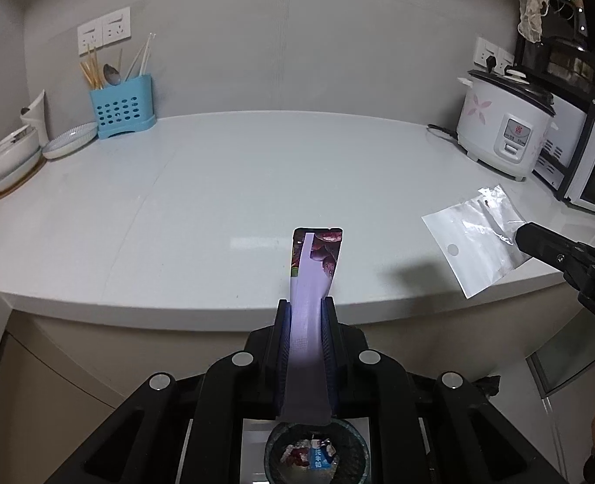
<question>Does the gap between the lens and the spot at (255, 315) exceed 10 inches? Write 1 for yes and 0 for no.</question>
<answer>0</answer>
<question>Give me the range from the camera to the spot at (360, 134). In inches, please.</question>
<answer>roughly 20.2 inches</answer>
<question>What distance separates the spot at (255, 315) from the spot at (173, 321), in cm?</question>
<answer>roughly 7.5 centimetres</answer>
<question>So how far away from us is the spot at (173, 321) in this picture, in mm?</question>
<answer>roughly 211 millimetres</answer>
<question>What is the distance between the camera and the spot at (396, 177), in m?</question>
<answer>roughly 0.384 metres</answer>
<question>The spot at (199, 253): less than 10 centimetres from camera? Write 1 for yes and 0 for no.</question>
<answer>0</answer>
